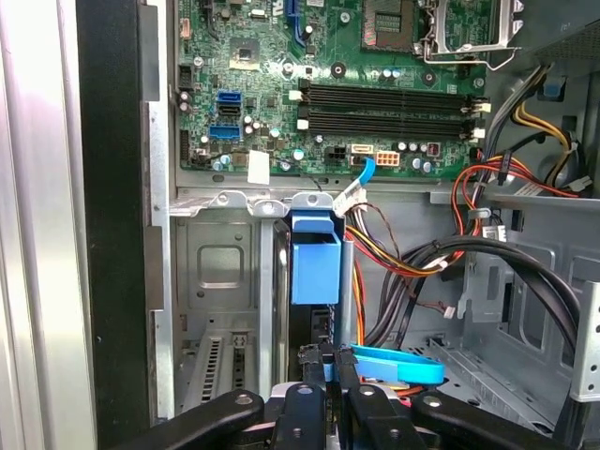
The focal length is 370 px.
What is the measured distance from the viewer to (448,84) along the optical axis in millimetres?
305

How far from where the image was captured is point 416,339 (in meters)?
0.345

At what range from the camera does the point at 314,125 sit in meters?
0.289

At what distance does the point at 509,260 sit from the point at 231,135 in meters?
0.218

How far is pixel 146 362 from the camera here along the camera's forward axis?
0.454ft

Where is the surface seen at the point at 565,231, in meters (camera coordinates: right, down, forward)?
(0.167, 0.001, 0.231)

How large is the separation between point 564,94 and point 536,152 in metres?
0.057

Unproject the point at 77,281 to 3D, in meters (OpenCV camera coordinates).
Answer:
(-0.182, 0.042, 0.301)

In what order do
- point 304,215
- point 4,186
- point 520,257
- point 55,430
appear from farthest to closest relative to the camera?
point 55,430 → point 4,186 → point 520,257 → point 304,215

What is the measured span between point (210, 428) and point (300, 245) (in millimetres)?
82

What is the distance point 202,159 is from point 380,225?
15.7 centimetres

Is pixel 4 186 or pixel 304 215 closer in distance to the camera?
pixel 304 215

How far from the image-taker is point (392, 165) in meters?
0.295

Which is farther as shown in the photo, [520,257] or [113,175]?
[520,257]

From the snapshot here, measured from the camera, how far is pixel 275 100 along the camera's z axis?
286 mm

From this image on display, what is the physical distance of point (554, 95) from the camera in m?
0.330

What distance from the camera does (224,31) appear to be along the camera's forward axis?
276mm

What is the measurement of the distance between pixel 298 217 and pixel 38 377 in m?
0.295

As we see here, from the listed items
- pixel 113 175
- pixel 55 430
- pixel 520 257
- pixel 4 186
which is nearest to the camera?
pixel 113 175

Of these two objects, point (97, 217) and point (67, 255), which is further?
point (67, 255)

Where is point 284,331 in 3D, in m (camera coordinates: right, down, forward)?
(-0.007, 0.046, 0.168)

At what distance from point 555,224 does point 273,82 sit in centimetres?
22.2

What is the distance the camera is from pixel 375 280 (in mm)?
328
